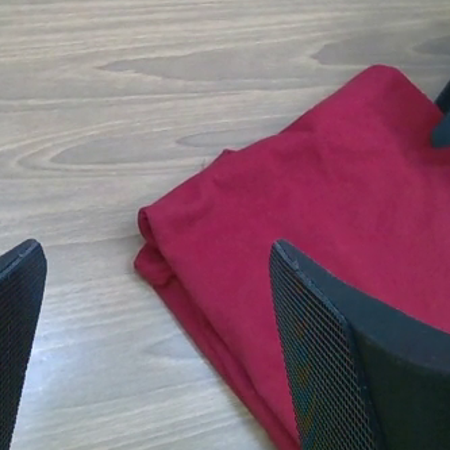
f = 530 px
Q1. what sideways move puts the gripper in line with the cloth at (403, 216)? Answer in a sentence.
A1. Compared with the fingertips, the cloth at (403, 216) sits off to the side by 180 mm to the right.

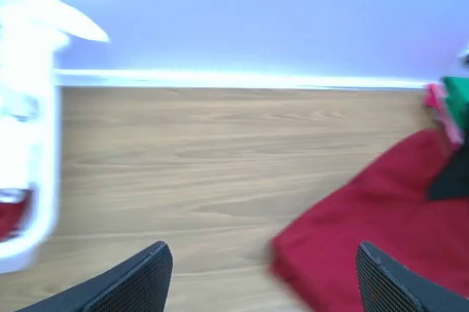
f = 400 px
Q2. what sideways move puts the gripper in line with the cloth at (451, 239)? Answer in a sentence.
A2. Compared with the fingertips, the cloth at (451, 239) sits off to the side by 220 mm to the right.

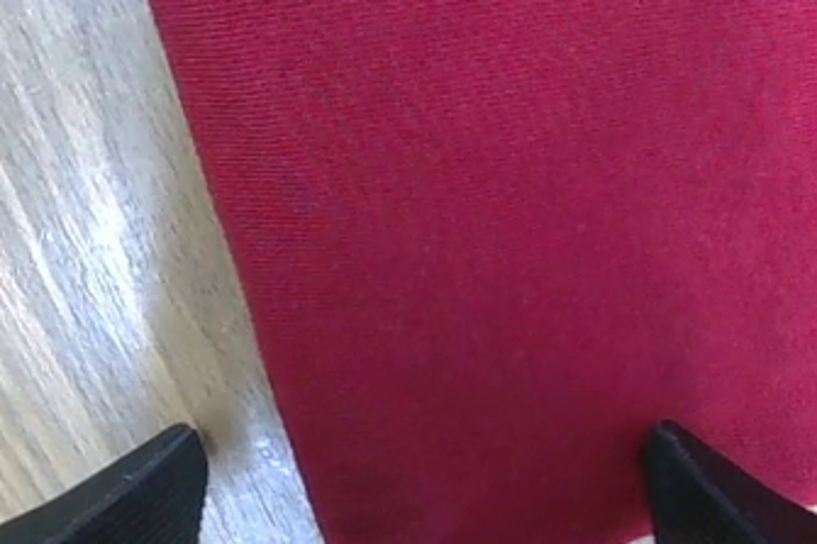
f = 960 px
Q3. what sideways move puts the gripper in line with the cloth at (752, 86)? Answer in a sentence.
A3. Compared with the fingertips, the cloth at (752, 86) sits off to the side by 47 mm to the right.

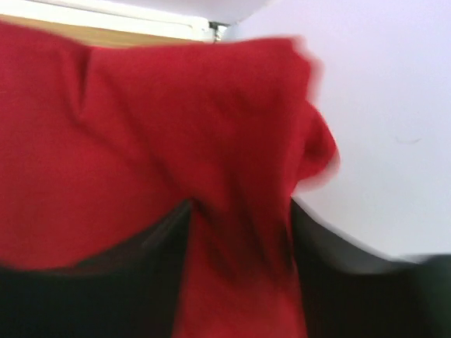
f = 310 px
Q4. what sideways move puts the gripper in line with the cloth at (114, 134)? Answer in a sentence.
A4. Compared with the fingertips, the cloth at (114, 134) sits off to the side by 64 mm to the left.

